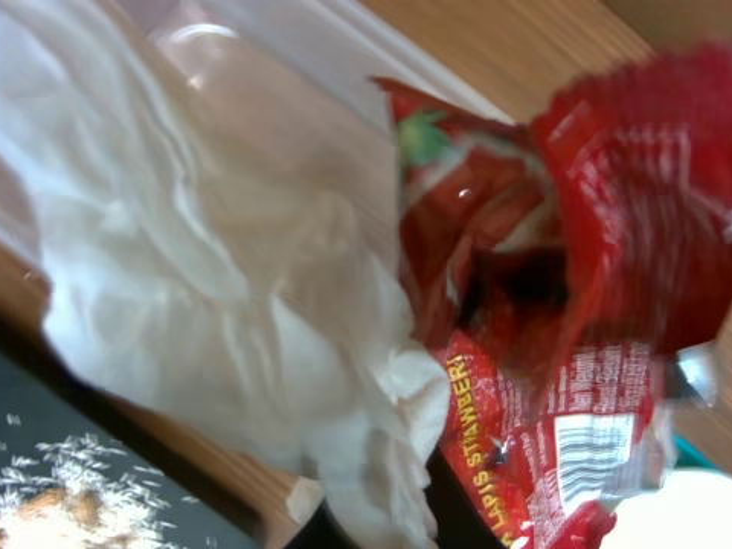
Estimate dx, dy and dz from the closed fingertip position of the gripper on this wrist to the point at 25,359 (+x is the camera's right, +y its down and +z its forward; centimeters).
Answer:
(-21.8, 1.9, 22.8)

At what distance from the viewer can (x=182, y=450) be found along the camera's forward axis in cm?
32.2

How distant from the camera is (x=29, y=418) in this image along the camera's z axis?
0.318 metres

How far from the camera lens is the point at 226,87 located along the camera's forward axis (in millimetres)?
330

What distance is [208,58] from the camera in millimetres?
331

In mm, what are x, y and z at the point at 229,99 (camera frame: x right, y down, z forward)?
(-88, -114, 329)

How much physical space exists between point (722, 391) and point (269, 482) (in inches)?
12.37

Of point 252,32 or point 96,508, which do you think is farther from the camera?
point 252,32

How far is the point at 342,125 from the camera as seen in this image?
321 mm

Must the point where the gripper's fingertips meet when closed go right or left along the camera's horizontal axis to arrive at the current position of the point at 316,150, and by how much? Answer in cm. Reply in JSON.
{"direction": "left", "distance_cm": 3.7}

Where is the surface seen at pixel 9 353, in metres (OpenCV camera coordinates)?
(-0.221, 0.049, 0.322)

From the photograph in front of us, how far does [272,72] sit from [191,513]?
0.946ft

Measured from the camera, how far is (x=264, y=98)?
32.9 centimetres

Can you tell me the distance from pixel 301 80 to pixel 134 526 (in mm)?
303

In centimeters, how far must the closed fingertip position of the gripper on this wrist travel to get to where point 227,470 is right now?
26.2

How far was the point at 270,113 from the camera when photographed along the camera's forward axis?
0.326 metres

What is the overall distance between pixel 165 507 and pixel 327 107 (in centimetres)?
27.4

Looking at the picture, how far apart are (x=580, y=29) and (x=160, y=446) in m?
0.398

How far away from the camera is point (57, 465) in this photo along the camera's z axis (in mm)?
317

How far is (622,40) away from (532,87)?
76 millimetres

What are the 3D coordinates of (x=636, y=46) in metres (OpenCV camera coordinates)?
(0.192, -0.162, 0.337)

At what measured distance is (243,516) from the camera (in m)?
0.320

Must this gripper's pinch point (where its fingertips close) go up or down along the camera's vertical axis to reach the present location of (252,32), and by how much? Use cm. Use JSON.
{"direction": "up", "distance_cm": 19.5}
